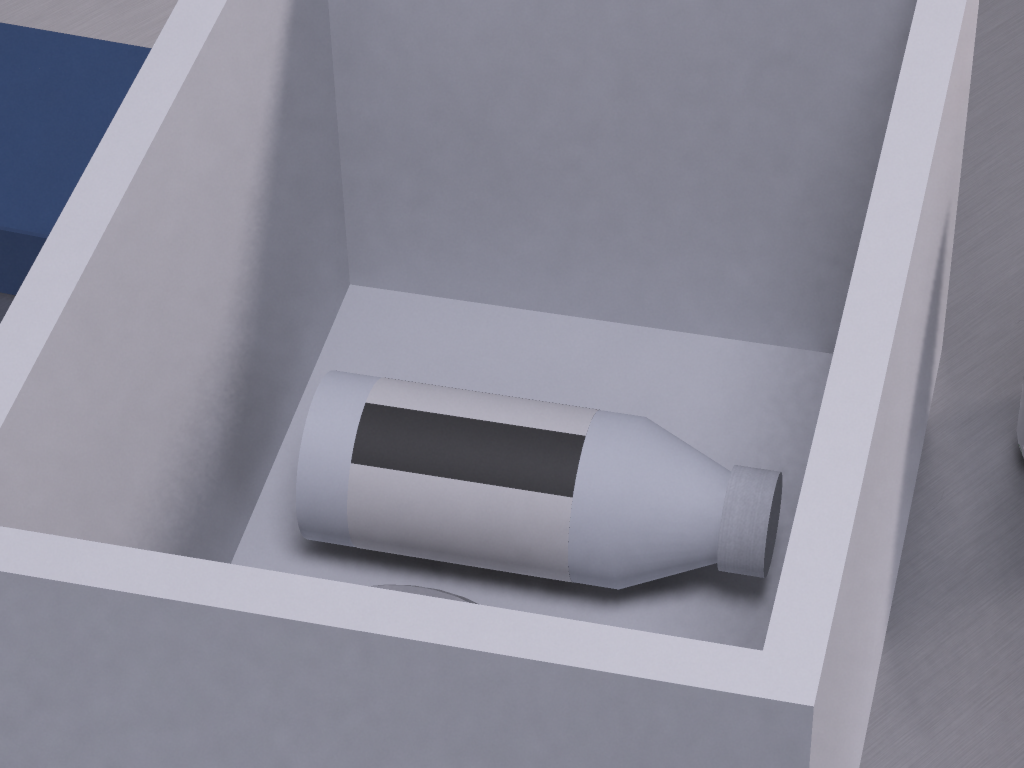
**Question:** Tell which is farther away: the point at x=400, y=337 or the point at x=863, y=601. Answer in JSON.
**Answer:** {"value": "point at x=400, y=337"}

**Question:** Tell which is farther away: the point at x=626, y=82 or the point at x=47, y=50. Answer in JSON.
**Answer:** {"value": "point at x=47, y=50"}

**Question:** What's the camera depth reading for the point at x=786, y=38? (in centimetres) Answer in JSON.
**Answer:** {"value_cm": 82.9}

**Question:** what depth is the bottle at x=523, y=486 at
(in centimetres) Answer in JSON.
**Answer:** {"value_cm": 80.5}

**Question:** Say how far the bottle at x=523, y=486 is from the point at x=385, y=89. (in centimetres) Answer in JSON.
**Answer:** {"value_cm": 14.2}

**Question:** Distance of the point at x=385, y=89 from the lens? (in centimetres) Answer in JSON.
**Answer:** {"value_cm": 87.6}

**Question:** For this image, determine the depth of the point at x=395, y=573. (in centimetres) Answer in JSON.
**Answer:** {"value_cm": 84.0}

